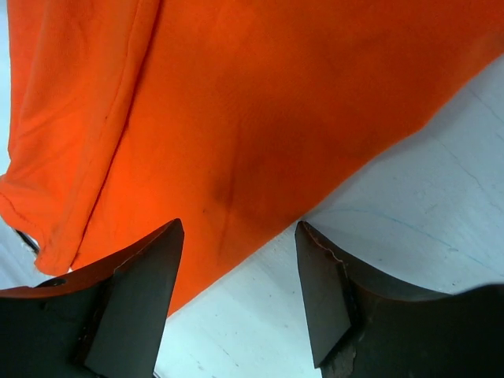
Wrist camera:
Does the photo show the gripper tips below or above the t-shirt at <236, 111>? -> Below
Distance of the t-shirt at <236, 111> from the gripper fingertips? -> About 5.5 cm
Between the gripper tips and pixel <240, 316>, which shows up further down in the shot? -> Pixel <240, 316>
